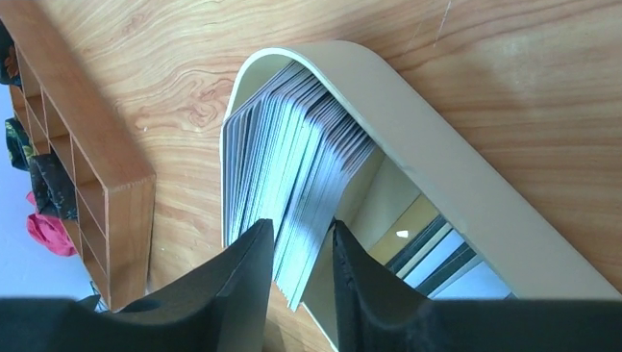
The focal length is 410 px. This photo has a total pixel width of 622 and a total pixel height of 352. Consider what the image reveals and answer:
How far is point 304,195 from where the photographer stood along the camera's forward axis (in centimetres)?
14.5

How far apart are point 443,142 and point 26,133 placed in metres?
0.66

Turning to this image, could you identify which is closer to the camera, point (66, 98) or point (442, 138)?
point (442, 138)

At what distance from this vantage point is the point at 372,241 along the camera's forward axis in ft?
0.62

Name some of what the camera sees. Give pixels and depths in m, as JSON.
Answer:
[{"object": "tray", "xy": [412, 129], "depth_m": 0.138}, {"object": "cards", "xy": [297, 147], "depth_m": 0.141}]

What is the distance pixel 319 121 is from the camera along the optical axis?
0.445 feet

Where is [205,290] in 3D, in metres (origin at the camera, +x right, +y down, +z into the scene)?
(-0.021, 0.023, 0.083)

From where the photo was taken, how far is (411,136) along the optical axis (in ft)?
0.44

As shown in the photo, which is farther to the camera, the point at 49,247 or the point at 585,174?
the point at 49,247

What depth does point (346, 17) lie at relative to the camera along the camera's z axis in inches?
7.01

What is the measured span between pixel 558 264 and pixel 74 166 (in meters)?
0.47

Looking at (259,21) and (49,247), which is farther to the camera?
(49,247)

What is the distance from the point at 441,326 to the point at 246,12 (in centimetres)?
22.6

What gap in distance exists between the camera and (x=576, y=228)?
0.444ft

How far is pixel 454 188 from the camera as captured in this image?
125 mm

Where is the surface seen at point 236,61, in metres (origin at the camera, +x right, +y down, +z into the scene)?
(-0.045, -0.069, 0.250)

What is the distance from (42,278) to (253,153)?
94.0 cm

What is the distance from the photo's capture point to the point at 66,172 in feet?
1.60
